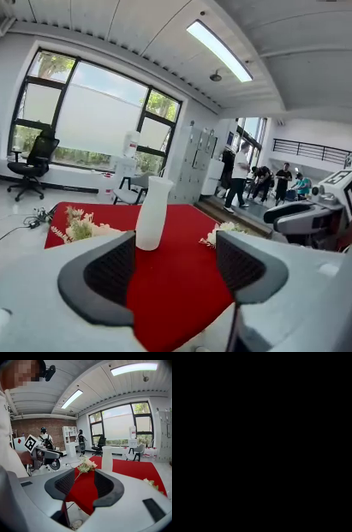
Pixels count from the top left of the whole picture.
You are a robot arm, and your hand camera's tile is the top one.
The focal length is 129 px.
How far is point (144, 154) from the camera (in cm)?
320.0
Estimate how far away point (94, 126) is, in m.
2.38
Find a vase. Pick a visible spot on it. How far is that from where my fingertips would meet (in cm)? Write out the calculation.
Where the fingertips would meet: at (187, 228), depth ~ 11.0 cm
Vase: at (155, 214), depth ~ 38.9 cm
Forward = object depth - fingertip depth = 38.9 - 11.0 = 27.9 cm
Right of the fingertips ~ -8.0 cm
Down from the fingertips ~ 8.8 cm
Total distance = sqrt(forward**2 + right**2 + down**2) = sqrt(27.9**2 + (-8.0)**2 + 8.8**2) = 30.3 cm
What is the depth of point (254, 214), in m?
2.90
